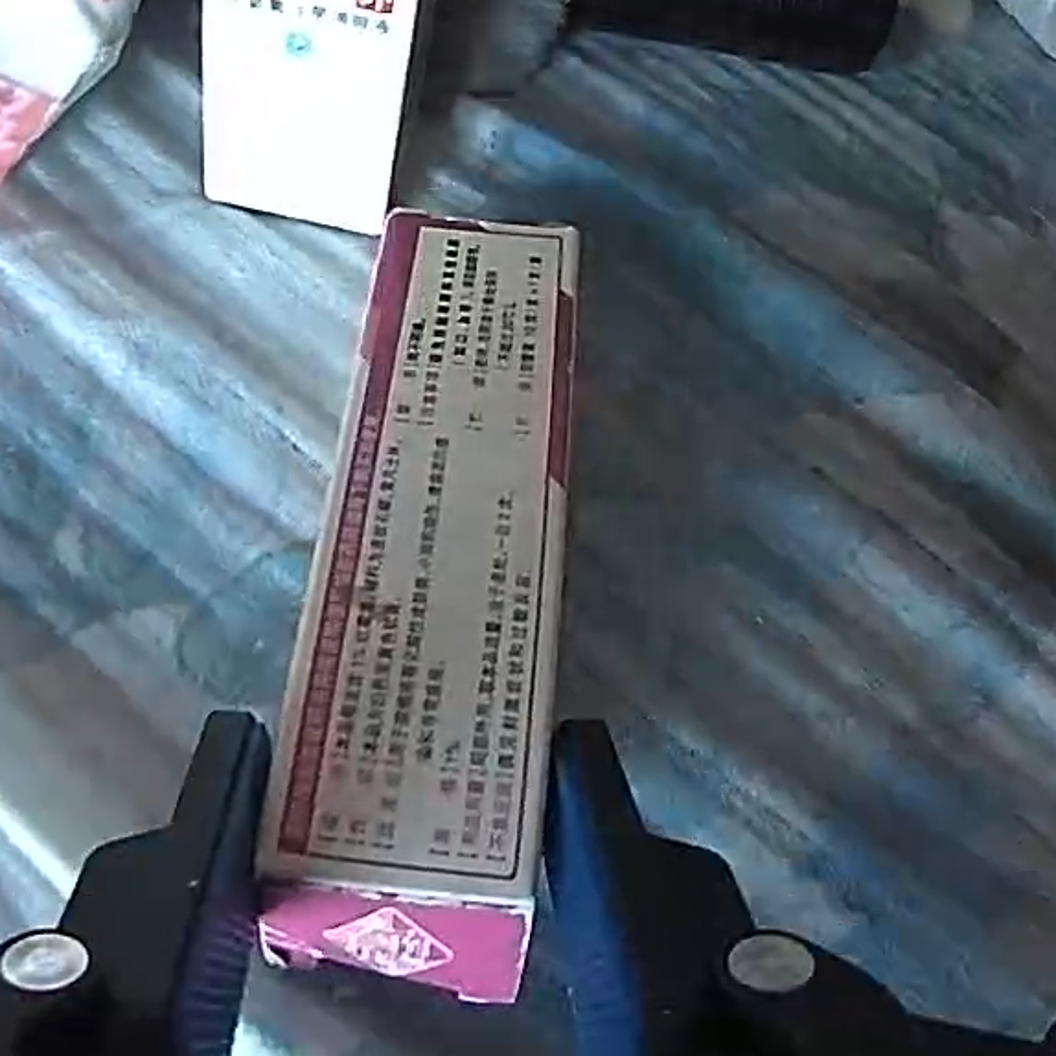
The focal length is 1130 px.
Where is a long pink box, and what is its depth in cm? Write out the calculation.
Pixel: (446, 545)
Edge pixels: (308, 592), (561, 617)
Size in the image = √((561 − 308)² + (617 − 592)²) = 254 px
Actual size ≈ 2.8 cm
Distance from the camera = focal length × actual size ÷ size in the image = 1130 × 2.8 ÷ 254 = 12.5 cm
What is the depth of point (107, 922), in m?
0.085
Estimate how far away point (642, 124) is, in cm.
20.7
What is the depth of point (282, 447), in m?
0.159
